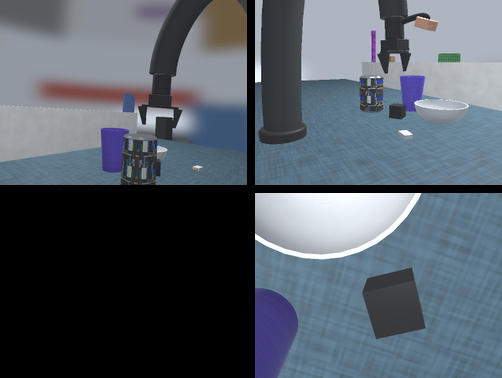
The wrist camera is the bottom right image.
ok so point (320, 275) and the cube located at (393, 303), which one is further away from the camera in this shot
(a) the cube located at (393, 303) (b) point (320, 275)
b
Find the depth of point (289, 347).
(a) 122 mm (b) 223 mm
b
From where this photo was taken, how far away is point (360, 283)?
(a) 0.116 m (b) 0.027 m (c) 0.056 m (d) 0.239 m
d
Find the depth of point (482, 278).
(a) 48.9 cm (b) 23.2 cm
b
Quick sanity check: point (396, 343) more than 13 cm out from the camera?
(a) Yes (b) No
a
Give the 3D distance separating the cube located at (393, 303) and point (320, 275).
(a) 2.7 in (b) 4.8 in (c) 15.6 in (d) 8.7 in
a
